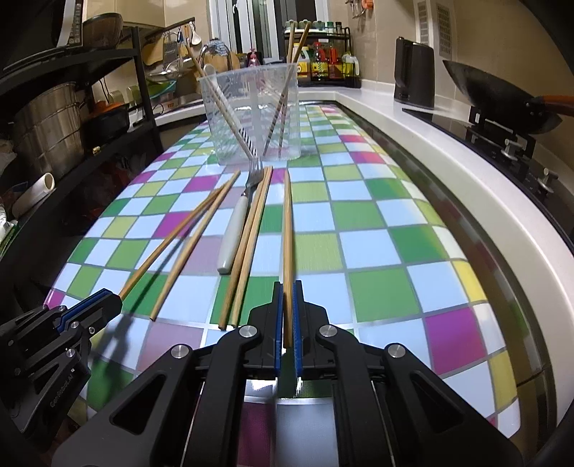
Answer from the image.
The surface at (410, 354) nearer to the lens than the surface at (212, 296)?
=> Yes.
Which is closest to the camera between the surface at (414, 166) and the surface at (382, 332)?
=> surface at (382, 332)
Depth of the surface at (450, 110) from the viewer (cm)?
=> 64.4
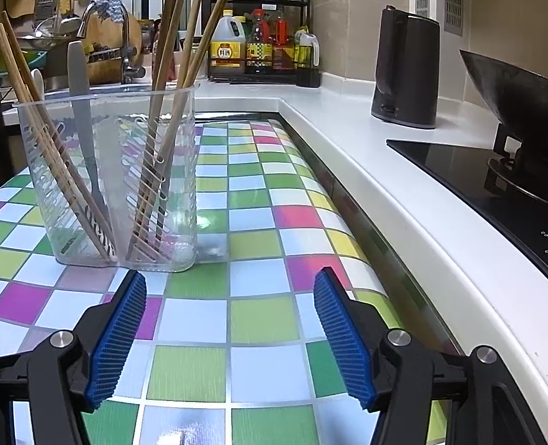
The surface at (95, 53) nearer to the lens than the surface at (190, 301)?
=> No.
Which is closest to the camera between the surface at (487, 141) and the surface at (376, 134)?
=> surface at (376, 134)
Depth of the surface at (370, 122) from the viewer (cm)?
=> 62.4
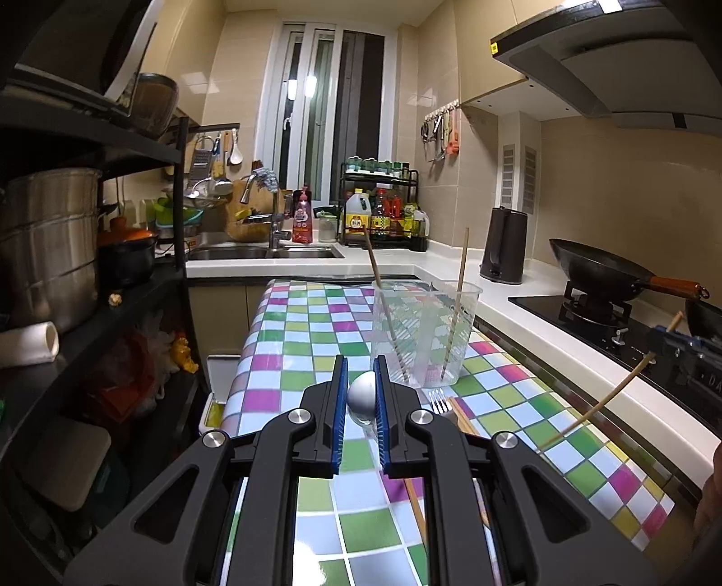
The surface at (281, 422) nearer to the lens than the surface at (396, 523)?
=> Yes.
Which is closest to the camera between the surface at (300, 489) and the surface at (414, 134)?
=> surface at (300, 489)
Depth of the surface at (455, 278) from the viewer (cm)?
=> 85.2
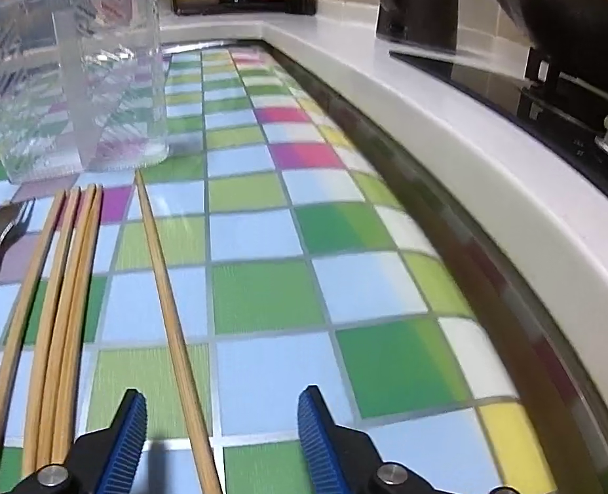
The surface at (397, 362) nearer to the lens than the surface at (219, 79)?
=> Yes.
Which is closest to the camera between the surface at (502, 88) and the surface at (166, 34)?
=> surface at (502, 88)
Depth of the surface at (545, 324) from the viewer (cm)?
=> 18.8
